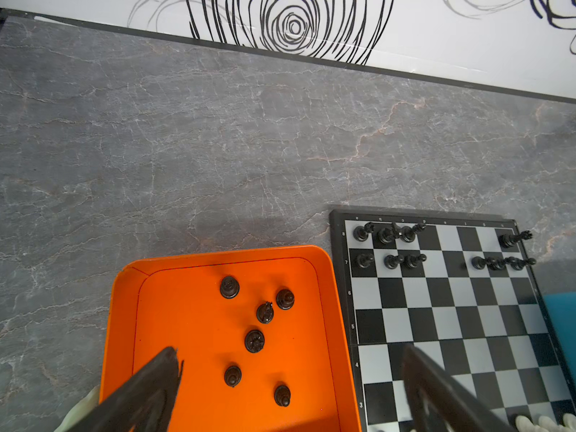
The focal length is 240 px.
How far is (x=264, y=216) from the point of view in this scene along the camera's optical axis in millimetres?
293

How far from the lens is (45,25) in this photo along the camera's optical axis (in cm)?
33.3

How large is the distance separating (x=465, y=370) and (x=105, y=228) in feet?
1.341

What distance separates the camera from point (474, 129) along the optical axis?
1.385 ft

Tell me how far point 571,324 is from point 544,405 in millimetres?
96

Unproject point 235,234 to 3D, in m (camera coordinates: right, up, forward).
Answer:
(-0.060, -0.021, 0.279)

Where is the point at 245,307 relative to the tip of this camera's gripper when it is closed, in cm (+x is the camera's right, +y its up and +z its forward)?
(-4.5, -3.7, 15.6)

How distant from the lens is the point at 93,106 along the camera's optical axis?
30.3cm

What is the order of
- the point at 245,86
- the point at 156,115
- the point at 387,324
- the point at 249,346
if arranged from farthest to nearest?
1. the point at 245,86
2. the point at 156,115
3. the point at 387,324
4. the point at 249,346

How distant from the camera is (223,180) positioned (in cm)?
30.0

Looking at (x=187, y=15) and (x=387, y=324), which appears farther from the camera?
(x=187, y=15)

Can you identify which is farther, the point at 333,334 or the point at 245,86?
the point at 245,86

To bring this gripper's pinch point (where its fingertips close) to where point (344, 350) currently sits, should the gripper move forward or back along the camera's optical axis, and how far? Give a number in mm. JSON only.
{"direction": "forward", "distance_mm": 110}

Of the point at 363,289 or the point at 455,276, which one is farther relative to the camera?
the point at 455,276

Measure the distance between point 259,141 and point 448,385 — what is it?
308 millimetres

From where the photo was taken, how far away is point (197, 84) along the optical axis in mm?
344

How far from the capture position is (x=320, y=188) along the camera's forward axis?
12.66 inches

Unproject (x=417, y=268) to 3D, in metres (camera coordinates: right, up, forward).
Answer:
(0.156, -0.059, 0.288)

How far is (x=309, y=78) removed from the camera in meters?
0.390

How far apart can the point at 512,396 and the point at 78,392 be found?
42.6 centimetres

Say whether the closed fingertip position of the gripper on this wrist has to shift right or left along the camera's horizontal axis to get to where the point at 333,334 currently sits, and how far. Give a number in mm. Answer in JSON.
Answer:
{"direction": "right", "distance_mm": 43}

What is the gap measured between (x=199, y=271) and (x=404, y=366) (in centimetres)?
21.2

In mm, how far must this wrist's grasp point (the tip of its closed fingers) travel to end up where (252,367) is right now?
166

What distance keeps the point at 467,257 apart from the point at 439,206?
0.247 feet

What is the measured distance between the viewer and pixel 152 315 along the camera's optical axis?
233mm

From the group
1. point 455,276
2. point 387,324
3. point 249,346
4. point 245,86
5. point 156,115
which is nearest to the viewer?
point 249,346

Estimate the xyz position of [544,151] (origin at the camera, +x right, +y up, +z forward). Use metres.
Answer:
(0.473, 0.111, 0.438)
